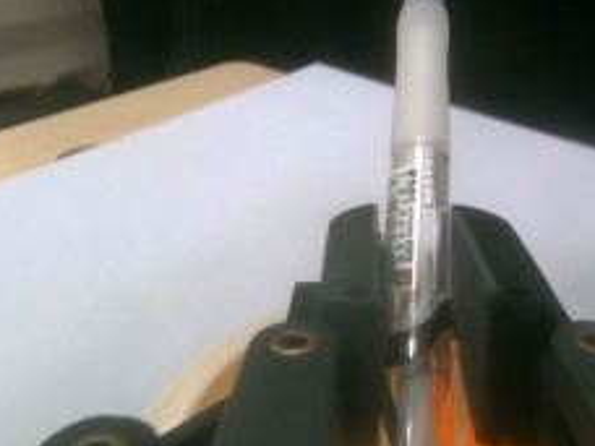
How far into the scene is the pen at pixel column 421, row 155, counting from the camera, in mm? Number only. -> 146
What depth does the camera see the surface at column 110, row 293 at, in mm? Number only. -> 271
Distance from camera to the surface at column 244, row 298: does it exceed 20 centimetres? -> Yes
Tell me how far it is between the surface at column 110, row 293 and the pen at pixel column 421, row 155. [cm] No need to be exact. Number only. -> 18
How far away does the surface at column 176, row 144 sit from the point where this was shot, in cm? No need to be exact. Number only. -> 40
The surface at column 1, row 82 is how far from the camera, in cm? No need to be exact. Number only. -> 147
